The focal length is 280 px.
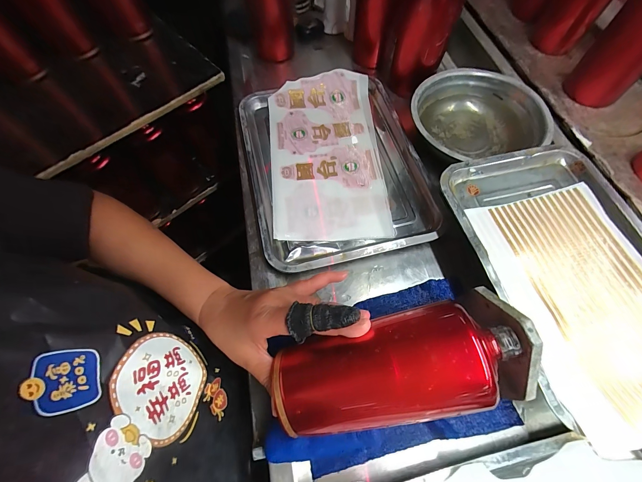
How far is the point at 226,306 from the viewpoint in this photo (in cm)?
26.5

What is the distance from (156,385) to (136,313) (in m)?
0.062

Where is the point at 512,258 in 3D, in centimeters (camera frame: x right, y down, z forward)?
(22.6, 2.1, 32.9)

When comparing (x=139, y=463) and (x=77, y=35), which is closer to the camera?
(x=139, y=463)

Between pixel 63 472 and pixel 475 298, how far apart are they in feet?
1.057

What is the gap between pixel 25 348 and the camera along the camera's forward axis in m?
0.166

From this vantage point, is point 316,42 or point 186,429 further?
point 316,42

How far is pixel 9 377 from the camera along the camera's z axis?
0.155 metres

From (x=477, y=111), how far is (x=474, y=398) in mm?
458

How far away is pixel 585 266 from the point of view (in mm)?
324

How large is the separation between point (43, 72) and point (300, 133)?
50.6cm

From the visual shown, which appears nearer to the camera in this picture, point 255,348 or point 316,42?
point 255,348

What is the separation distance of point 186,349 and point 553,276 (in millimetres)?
404

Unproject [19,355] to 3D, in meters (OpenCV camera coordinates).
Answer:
(-0.175, 0.067, 0.162)

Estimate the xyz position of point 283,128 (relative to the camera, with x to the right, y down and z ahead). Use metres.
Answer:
(-0.065, -0.193, 0.479)

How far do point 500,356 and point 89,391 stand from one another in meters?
0.299

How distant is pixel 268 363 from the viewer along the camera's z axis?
0.825 feet

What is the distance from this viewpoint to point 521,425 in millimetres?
299

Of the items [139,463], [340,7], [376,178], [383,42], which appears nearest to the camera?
[139,463]

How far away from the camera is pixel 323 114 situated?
491 mm

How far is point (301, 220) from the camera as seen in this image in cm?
39.4

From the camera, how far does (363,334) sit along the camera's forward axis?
23.0cm

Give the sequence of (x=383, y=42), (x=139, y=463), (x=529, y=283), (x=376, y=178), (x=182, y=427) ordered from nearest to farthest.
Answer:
(x=139, y=463) → (x=182, y=427) → (x=529, y=283) → (x=376, y=178) → (x=383, y=42)
